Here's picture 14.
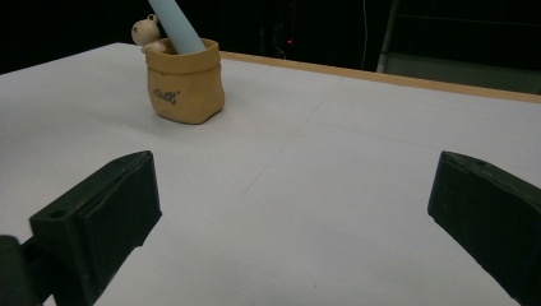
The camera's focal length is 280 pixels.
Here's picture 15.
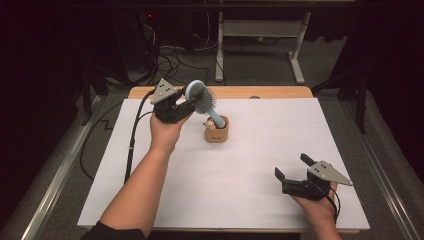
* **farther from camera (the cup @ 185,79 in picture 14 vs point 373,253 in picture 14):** The cup @ 185,79 in picture 14.
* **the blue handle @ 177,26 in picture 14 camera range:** 27.5 cm.
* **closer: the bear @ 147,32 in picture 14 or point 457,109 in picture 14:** The bear @ 147,32 in picture 14.
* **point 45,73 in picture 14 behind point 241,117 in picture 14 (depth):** 14.0 cm.
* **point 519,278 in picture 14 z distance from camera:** 6.2 cm.
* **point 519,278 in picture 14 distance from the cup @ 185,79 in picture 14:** 27.4 cm.
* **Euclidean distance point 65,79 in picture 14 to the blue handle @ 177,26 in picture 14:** 27.4 cm.
